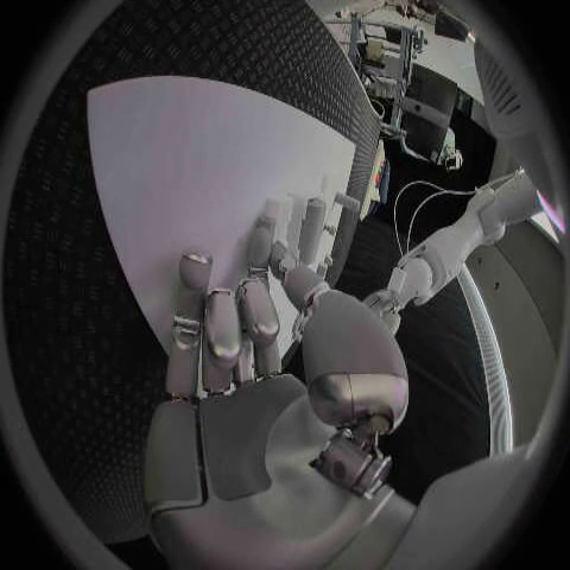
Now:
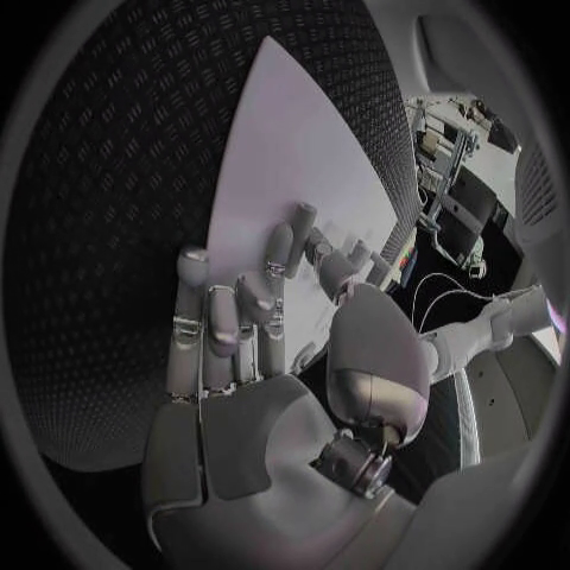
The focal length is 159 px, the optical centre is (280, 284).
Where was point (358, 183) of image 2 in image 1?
[292, 143]
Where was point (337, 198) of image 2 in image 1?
[272, 176]
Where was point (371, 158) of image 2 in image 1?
[301, 106]
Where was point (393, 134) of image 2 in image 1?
[323, 64]
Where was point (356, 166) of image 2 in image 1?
[283, 127]
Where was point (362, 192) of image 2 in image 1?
[302, 149]
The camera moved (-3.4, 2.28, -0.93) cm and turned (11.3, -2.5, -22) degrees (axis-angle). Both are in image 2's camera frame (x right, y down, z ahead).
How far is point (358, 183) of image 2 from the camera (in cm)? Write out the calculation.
Match in image 1: (292, 143)
Lens distortion: too large to triangulate
Estimated depth ≈ 14.5 cm
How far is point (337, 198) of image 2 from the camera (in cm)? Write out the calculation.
Match in image 1: (272, 176)
Lens distortion: too large to triangulate
Estimated depth ≈ 13.9 cm
